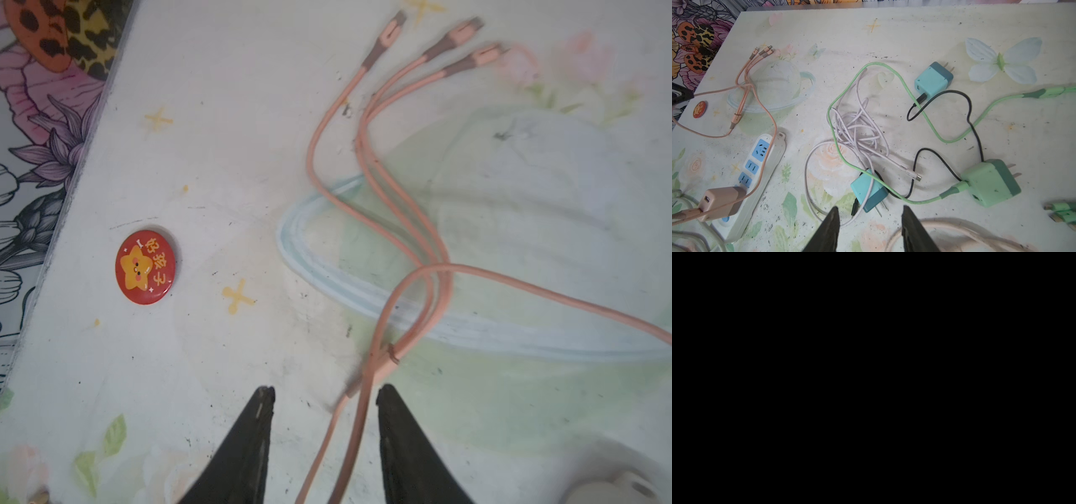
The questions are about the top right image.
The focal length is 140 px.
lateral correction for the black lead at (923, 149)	Right.
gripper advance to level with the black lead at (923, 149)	125 millimeters.
